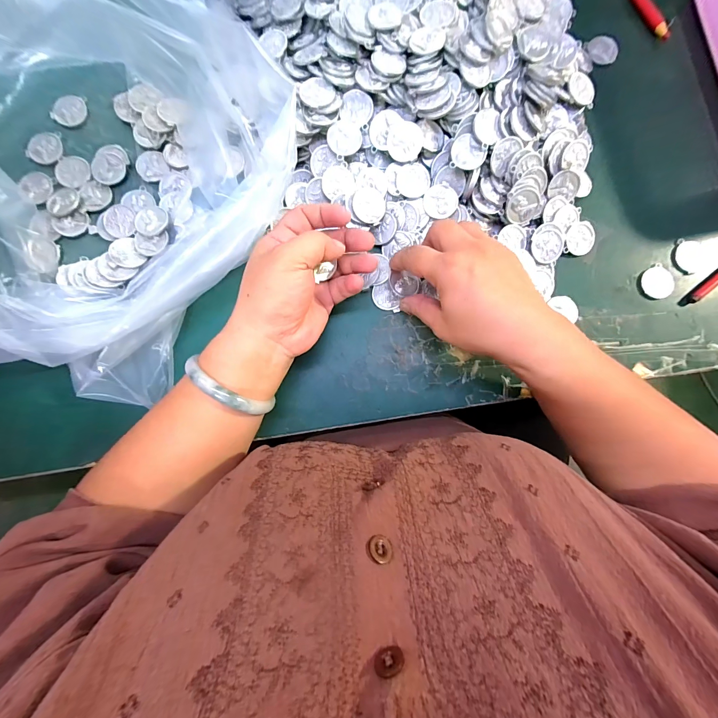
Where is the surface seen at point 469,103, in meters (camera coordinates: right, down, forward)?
(0.092, -0.213, 0.273)

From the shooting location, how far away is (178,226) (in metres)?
0.291

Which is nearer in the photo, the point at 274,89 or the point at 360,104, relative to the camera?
the point at 274,89

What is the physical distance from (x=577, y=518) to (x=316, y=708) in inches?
5.86

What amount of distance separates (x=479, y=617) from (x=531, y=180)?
0.314 metres

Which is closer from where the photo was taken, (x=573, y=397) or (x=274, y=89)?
(x=573, y=397)

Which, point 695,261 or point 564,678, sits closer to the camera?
point 564,678

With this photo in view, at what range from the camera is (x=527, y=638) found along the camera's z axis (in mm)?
136

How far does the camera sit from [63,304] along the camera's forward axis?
0.259 metres

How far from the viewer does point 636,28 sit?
0.328 m

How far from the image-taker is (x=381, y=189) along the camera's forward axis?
290 millimetres

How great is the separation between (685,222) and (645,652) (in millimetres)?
374

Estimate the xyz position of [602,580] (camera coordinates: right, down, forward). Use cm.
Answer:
(11.0, 10.0, 14.8)

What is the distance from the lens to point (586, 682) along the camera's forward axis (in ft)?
0.404

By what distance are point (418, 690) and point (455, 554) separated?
0.054 metres

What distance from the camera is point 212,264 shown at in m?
0.292

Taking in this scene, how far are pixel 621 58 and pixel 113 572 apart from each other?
59.4 cm

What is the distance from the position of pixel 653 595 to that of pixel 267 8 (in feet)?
1.655

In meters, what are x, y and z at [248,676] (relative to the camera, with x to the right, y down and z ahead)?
(-0.042, 0.120, 0.124)

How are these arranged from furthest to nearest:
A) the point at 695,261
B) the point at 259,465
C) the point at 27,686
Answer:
1. the point at 695,261
2. the point at 259,465
3. the point at 27,686

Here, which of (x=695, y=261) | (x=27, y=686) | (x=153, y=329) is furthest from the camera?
(x=695, y=261)

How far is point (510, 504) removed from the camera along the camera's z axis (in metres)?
0.182

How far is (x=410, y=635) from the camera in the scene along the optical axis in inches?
5.67
